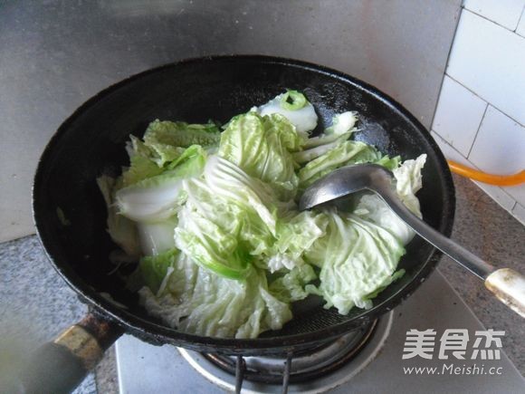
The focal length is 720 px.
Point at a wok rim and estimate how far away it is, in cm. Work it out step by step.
Position in the image: (235, 344)
Endpoints: (47, 254), (453, 206)
Apparent size = √((453 - 47)² + (254 - 206)²) = 409 px
Real size ≈ 29.0 cm
Depth = focal length × real size / apparent size = 720 × 29.0 / 409 = 51.1 cm
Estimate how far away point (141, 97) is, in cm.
66.3
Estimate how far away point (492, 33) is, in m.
0.74
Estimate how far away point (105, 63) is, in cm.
71.7
